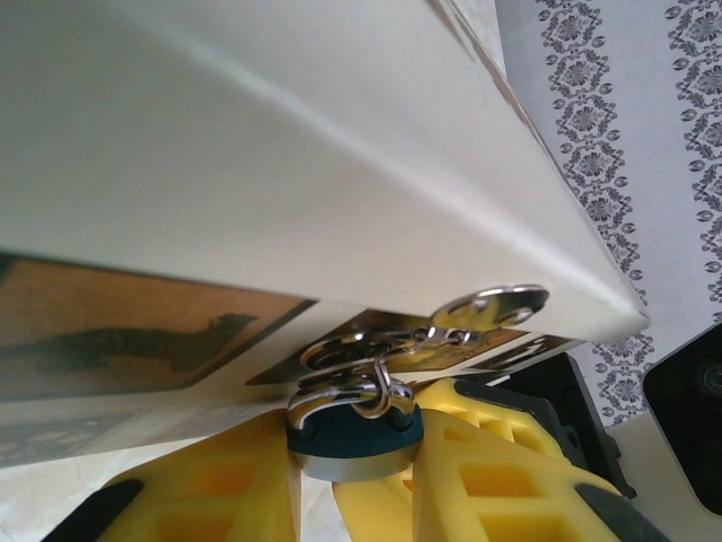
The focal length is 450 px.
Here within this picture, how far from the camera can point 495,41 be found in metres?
0.538

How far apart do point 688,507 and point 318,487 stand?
0.145 meters

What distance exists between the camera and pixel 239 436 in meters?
0.079

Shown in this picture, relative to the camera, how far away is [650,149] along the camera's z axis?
1.750 feet

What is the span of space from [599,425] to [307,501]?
0.427ft

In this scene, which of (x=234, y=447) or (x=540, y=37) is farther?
(x=540, y=37)

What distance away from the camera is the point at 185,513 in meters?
0.058

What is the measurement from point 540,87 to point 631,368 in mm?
390

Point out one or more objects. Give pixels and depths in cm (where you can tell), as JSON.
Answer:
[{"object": "cream box", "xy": [282, 146]}, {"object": "padlock", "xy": [352, 436], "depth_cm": 7.5}]

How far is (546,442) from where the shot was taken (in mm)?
126

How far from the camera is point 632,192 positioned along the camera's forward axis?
1.800ft

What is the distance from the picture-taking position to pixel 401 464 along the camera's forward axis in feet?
0.258

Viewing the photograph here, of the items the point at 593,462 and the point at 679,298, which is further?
the point at 679,298

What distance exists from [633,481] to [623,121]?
0.544m

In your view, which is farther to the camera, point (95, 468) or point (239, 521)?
point (95, 468)

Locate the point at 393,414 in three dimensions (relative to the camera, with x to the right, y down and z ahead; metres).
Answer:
(0.007, 0.024, 0.077)

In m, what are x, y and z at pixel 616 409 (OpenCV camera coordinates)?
(0.347, 0.177, 0.579)

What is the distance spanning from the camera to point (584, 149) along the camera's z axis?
57.5 centimetres
